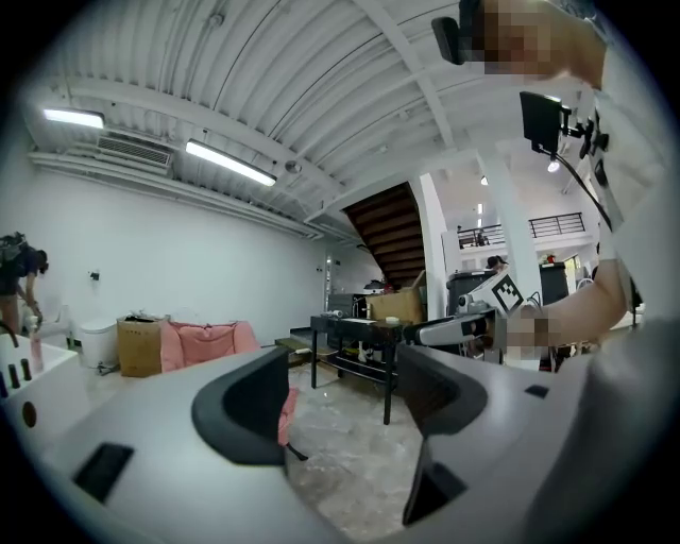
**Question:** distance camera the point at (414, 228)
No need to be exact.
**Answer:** about 9 ft

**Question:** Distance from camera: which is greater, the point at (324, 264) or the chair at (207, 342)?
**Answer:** the point at (324, 264)

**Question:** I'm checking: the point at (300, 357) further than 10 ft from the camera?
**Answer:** no

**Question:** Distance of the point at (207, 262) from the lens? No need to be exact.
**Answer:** about 7 ft

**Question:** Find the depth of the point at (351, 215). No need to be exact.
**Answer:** about 10 ft

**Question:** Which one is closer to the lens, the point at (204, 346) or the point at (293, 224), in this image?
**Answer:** the point at (204, 346)

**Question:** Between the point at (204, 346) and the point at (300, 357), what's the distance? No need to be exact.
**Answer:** about 6 ft

